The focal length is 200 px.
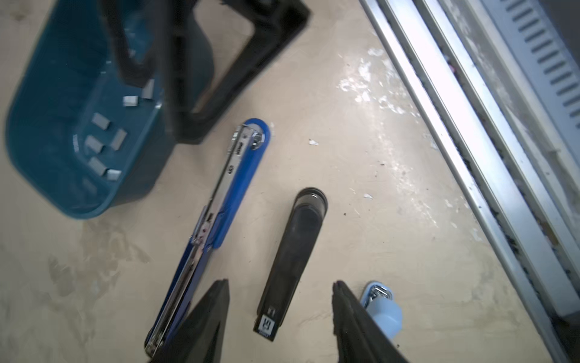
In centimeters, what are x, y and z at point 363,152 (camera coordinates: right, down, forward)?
(9.3, -2.3, 22.3)

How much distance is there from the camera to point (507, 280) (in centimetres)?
19.9

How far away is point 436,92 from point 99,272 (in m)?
0.47

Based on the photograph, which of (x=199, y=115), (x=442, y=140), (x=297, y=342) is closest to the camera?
(x=199, y=115)

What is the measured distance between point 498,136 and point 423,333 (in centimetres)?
20.3

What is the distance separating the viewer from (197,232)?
0.744 feet

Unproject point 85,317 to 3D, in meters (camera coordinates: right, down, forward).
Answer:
(-0.273, 0.190, 0.289)

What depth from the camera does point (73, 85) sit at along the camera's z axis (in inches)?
10.10

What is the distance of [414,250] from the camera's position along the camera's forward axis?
0.21 m

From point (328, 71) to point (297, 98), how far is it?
44mm

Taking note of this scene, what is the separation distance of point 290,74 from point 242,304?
26.2cm

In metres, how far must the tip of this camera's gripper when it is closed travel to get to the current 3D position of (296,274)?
0.09

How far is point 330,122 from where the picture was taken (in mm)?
229

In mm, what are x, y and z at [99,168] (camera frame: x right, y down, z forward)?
(-240, -8, 273)

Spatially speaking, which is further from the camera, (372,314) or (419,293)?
(419,293)

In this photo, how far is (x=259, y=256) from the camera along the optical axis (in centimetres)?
24.3

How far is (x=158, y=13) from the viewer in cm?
6.5

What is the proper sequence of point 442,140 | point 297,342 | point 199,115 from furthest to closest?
point 297,342 → point 442,140 → point 199,115

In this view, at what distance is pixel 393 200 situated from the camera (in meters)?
0.22

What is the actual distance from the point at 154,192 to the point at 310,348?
0.855ft

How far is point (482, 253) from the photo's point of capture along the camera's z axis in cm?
20.2

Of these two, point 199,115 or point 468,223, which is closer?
point 199,115

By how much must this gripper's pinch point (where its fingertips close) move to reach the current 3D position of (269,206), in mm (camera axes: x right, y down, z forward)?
(-10, -16, 146)

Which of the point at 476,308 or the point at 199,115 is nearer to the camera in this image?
the point at 199,115

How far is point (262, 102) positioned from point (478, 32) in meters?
0.23

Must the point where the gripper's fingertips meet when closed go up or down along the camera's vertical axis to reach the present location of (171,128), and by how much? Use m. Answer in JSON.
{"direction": "up", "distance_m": 0.071}

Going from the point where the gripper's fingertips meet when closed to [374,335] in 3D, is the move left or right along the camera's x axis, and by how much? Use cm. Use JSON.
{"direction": "right", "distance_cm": 3.0}
